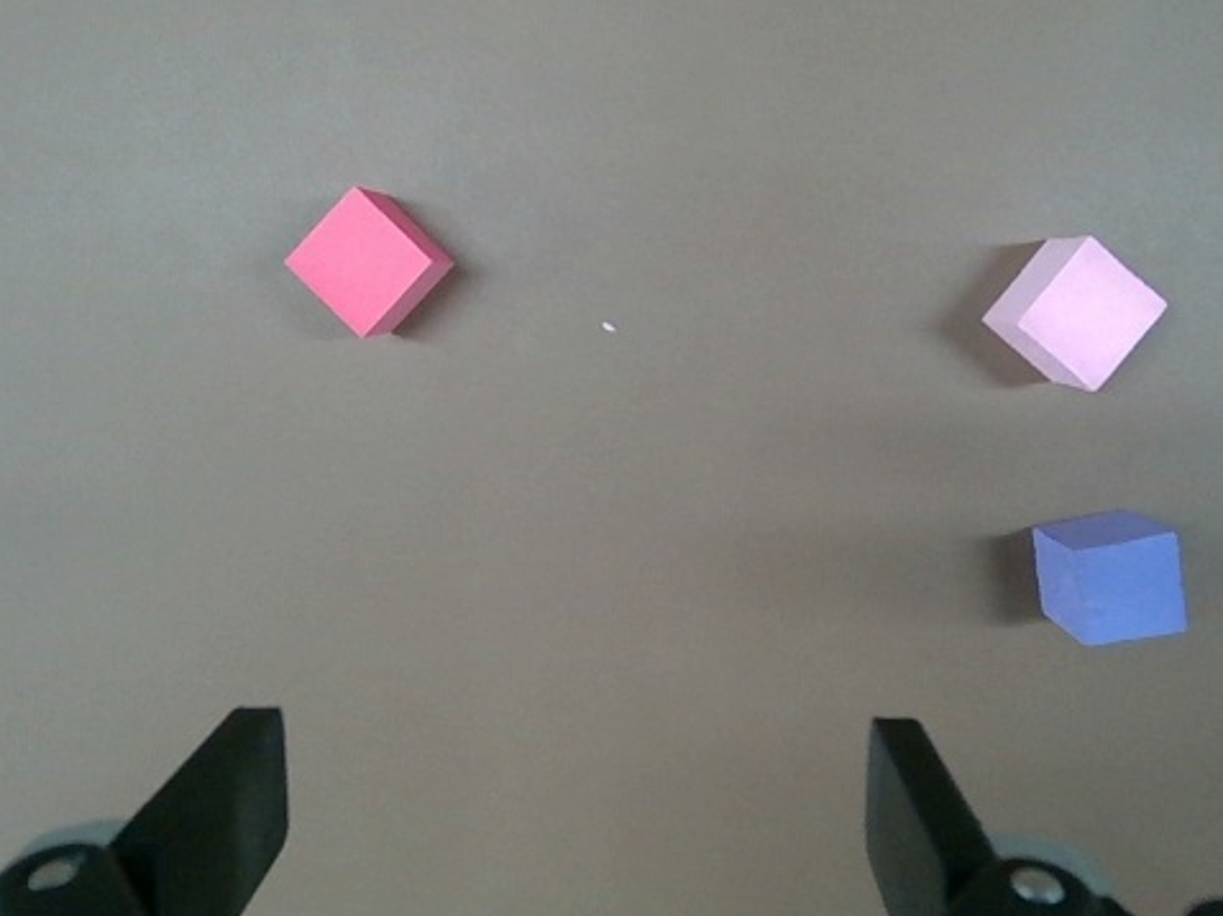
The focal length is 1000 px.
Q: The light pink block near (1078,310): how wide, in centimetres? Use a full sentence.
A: A gripper closing on the light pink block near (1078,310) needs an opening of about 7.3cm.
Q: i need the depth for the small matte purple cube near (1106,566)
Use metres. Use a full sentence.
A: The small matte purple cube near (1106,566) appears at a camera distance of 0.559m.
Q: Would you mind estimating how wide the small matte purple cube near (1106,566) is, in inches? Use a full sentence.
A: The span of the small matte purple cube near (1106,566) from edge to edge is 3.0in.
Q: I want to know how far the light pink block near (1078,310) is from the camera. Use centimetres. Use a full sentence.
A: The z-distance from the camera to the light pink block near (1078,310) is 54.4cm.
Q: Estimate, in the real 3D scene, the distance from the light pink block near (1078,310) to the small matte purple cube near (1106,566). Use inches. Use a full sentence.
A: The estimated distance from the small matte purple cube near (1106,566) to the light pink block near (1078,310) is 5.8in.
